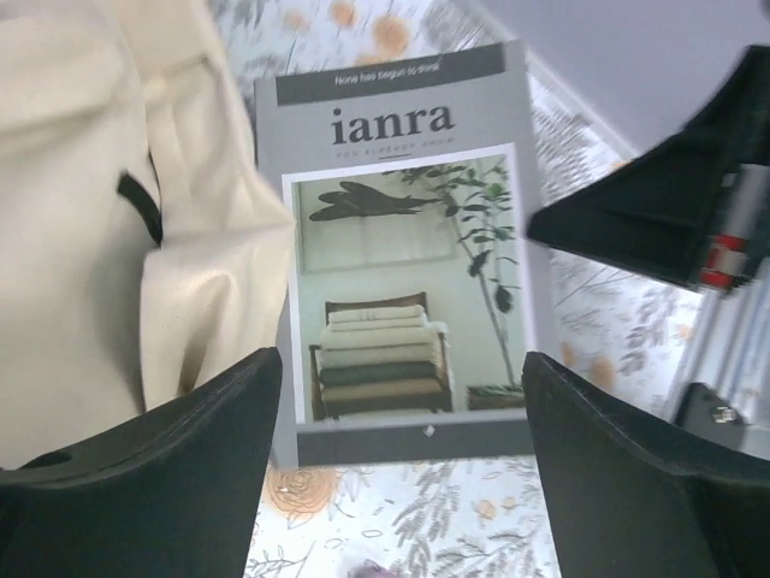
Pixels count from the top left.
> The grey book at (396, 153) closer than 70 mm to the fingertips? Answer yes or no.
No
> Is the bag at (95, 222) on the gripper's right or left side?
Going by the photo, left.
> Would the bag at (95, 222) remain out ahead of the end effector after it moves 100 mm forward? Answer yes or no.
No
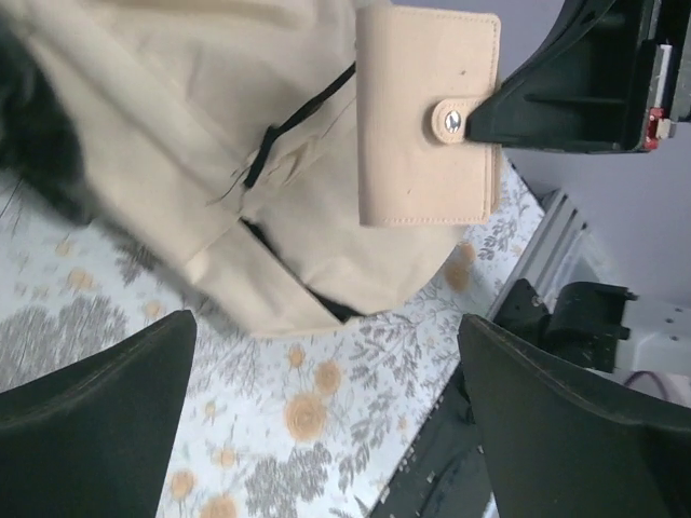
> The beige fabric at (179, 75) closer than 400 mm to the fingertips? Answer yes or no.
Yes
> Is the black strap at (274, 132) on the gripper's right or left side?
Going by the photo, left.
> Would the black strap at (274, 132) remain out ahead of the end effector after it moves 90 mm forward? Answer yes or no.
Yes
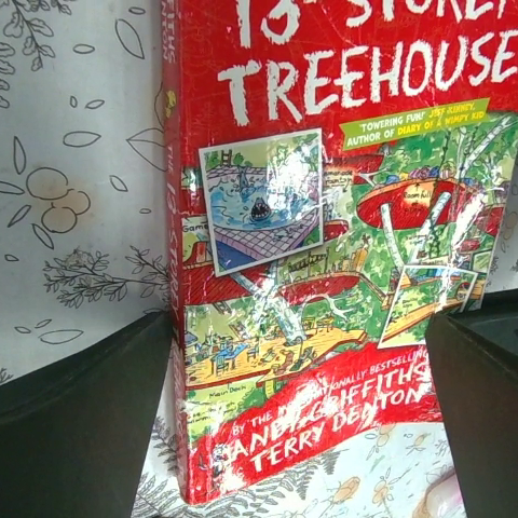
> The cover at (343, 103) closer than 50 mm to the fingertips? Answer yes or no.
No
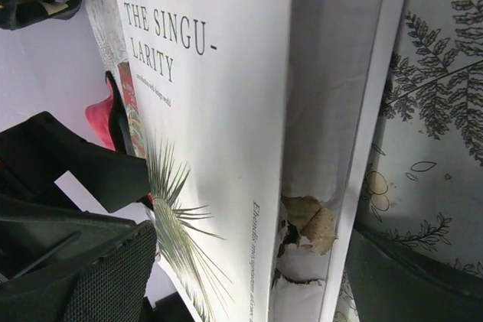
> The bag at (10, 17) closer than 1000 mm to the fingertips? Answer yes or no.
Yes
